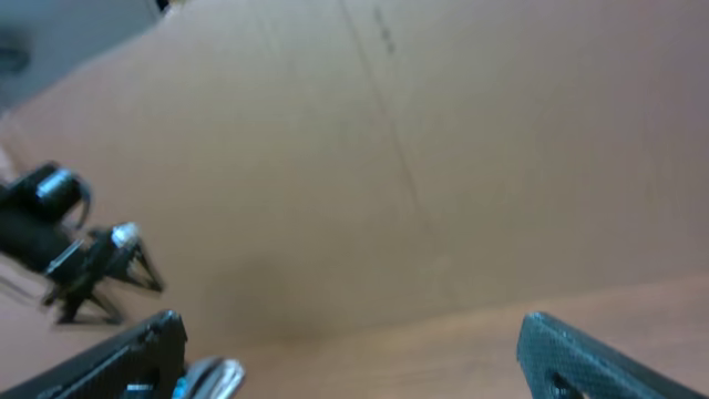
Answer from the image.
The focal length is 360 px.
- depth from camera for pixel [367, 362]
(Unit: centimetres)
= 69.6
- Please tell me the depth of pixel [625, 81] as seen from the camera. (Unit: centimetres)
= 55.3
- What is the distance between pixel [625, 81] and pixel [370, 95], measured point to point? (Unit: centimetres)
= 40.4
- Depth reading at pixel [320, 94]? (Unit: centimetres)
= 67.6
- Pixel [606, 227] — depth? (Unit: centimetres)
= 62.3
- Can you tell me whether pixel [192, 182] or pixel [612, 362] is closer to the camera?
= pixel [612, 362]
